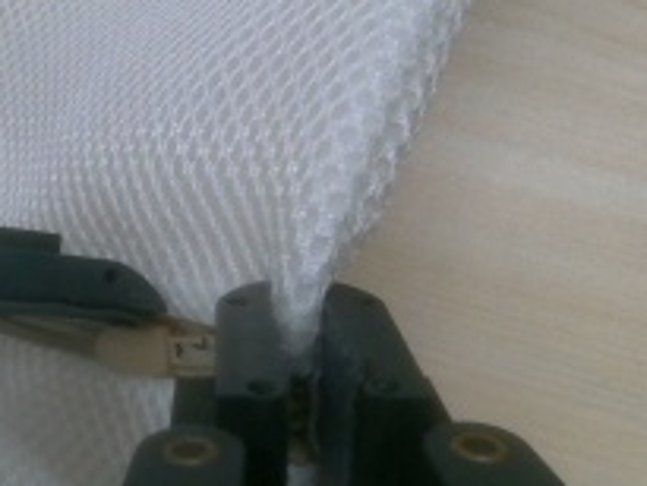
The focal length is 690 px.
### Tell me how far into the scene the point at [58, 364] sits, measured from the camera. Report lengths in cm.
14.9

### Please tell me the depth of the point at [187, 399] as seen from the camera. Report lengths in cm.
8.3

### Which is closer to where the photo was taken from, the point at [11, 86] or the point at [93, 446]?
point at [93, 446]

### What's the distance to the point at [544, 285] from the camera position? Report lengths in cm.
19.6

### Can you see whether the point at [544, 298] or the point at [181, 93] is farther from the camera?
point at [544, 298]

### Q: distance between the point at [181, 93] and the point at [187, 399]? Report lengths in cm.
6.9

